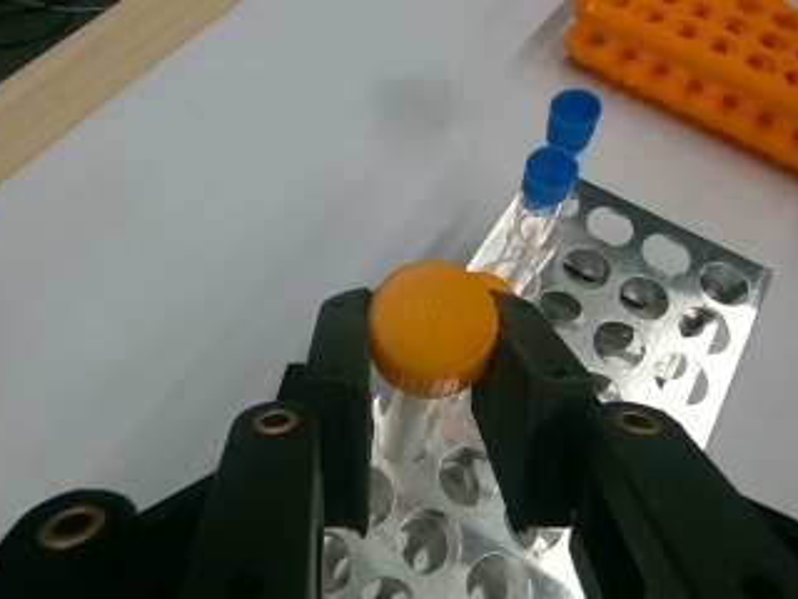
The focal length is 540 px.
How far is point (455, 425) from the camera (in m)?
0.179
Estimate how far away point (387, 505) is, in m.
0.168
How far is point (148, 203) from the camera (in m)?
0.308
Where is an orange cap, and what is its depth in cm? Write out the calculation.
Location: (430, 318)
Edge pixels: (433, 263), (433, 398)
Apparent size = 398 − 263 = 135 px
Physical size ≈ 2.4 cm
Depth = focal length × physical size / apparent size = 540 × 2.4 / 135 = 9.6 cm
